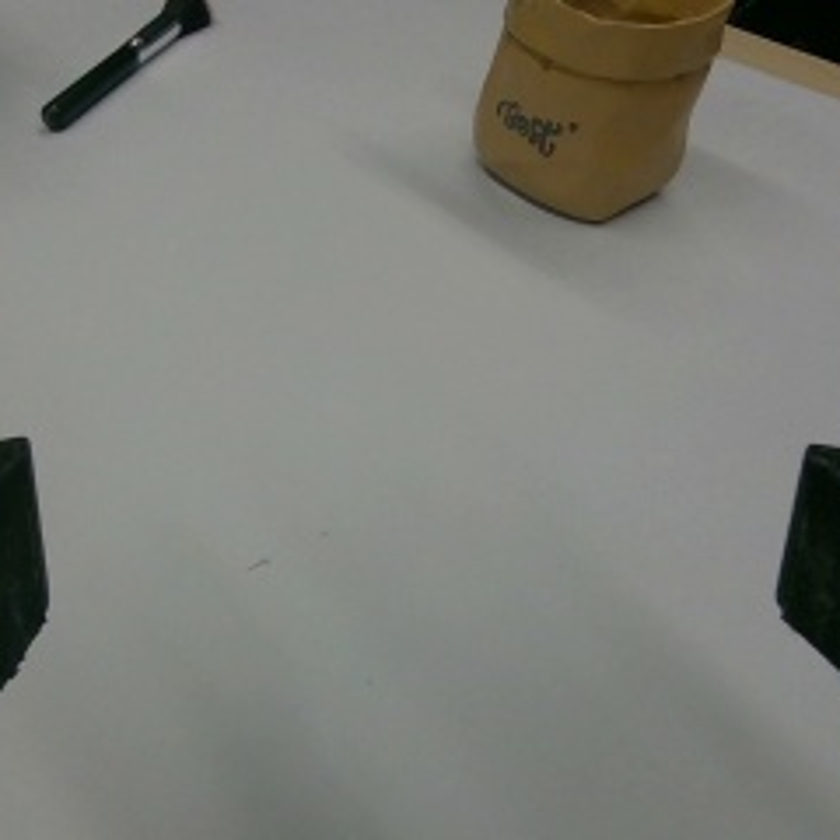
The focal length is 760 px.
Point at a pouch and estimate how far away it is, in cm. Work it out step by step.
Position in the image: (596, 99)
Edge pixels: (493, 62), (687, 121)
Apparent span = √((687 − 493)² + (121 − 62)²) = 203 px
Real span ≈ 7.6 cm
Distance from the camera = focal length × real span ÷ apparent span = 760 × 7.6 ÷ 203 = 28.5 cm
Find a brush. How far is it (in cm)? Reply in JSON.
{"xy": [124, 61], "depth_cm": 38.7}
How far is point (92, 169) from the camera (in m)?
0.328
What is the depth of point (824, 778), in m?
0.159
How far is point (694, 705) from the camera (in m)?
0.169
